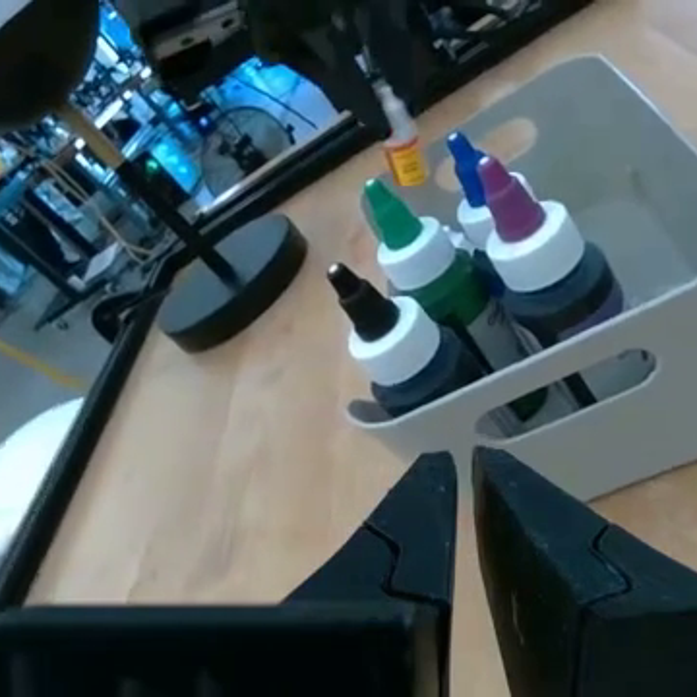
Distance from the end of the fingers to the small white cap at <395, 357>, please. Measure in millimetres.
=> 94 millimetres.
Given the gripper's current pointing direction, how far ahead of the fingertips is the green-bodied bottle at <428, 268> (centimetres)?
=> 13.5 centimetres.
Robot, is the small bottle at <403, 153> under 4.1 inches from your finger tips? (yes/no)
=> No.
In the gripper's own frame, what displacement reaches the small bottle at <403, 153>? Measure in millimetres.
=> Left 8 millimetres; up 44 millimetres; forward 219 millimetres.
